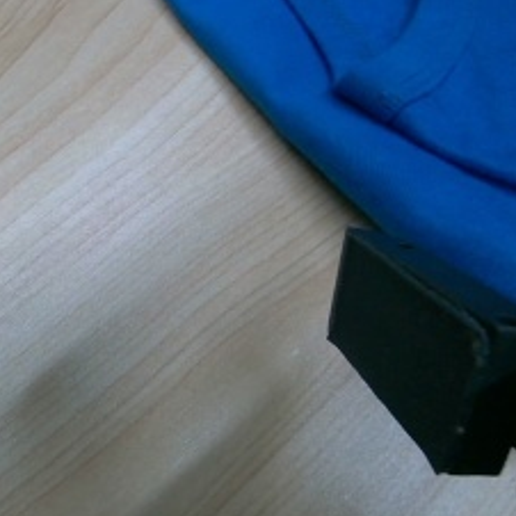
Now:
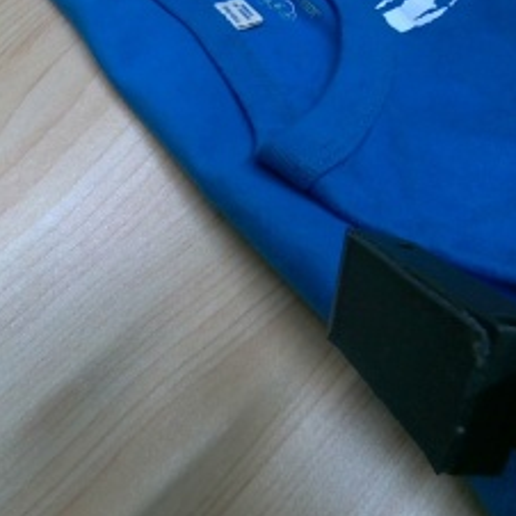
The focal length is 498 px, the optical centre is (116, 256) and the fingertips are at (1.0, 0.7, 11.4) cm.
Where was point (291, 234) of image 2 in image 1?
[372, 162]
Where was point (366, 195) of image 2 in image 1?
[453, 125]
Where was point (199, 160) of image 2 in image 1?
[274, 94]
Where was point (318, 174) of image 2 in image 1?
[401, 105]
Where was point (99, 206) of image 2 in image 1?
[169, 138]
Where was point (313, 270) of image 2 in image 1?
[396, 198]
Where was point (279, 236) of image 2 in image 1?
[360, 165]
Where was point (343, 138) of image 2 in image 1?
[427, 71]
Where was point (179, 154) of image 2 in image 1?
[251, 89]
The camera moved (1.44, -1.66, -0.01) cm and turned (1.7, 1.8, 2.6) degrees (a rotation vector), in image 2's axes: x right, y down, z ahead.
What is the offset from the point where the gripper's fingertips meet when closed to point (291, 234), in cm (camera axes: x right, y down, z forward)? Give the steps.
Same point in image 1: (372, 162)
Lens distortion: small
With the camera's turn undone = (372, 162) rotated by (-1.7, -1.8, -2.6) degrees = (347, 168)
Shift in y = 168 - 234 = -66 px
Pixels from centre = 168 - 256 = -88 px
Depth = (focal length × move down - pixels from centre × move ahead) / shift = (498 × (-1.66) - (-88) × (-0.01)) / (-66) = (-826.68 - 0.88) / (-66) = -827.56 / (-66) = 12.5 cm
Right of the camera = (x - centre x) × depth / focal length = (291 - 116) × 12.5 / 498 = 4.4 cm
Down from the camera = (y - centre y) × depth / focal length = (234 - 256) × 12.5 / 498 = -0.6 cm
From the fingertips = (right, down, depth) - fingertips = (4.4, -0.6, 12.5) - (1.0, 0.7, 11.4) = (3.4, -1.3, 1.1) cm
Between the fingers? maybe
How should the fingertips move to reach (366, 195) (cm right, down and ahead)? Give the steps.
Same point in image 1: (453, 125)
Lens distortion: small
With the camera's turn undone = (453, 125) rotated by (-1.7, -1.8, -2.6) degrees = (422, 129)
Shift in y = 129 - 195 = -66 px
Pixels from centre = 129 - 256 = -127 px
Depth = (focal length × move down - pixels from centre × move ahead) / shift = (498 × (-1.66) - (-127) × (-0.01)) / (-66) = (-826.68 - 1.27) / (-66) = -827.95 / (-66) = 12.5 cm
Right of the camera = (x - centre x) × depth / focal length = (366 - 116) × 12.5 / 498 = 6.3 cm
Down from the camera = (y - centre y) × depth / focal length = (195 - 256) × 12.5 / 498 = -1.5 cm
From the fingertips = (right, down, depth) - fingertips = (6.3, -1.5, 12.5) - (1.0, 0.7, 11.4) = (5.3, -2.2, 1.1) cm
Between the fingers? no
